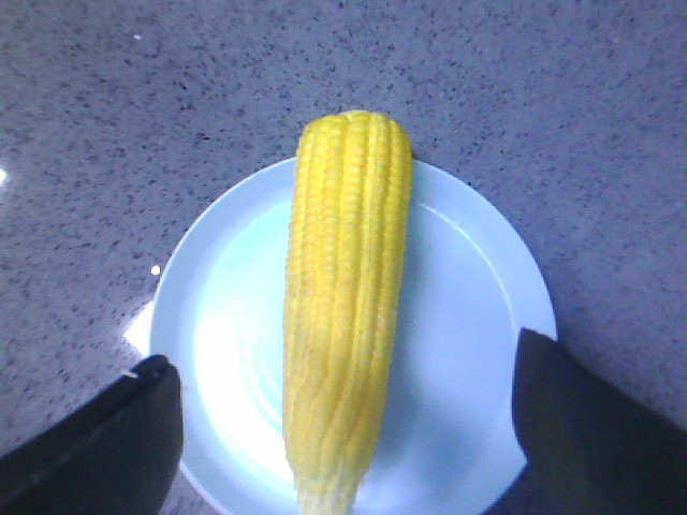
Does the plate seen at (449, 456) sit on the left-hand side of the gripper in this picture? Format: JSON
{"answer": false}

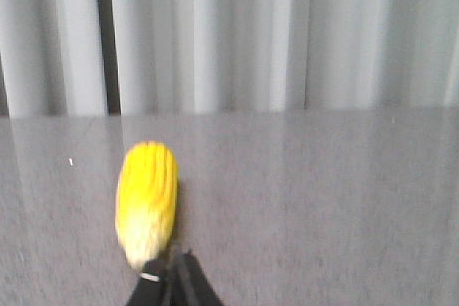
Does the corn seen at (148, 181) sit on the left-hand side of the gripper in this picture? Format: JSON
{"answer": true}

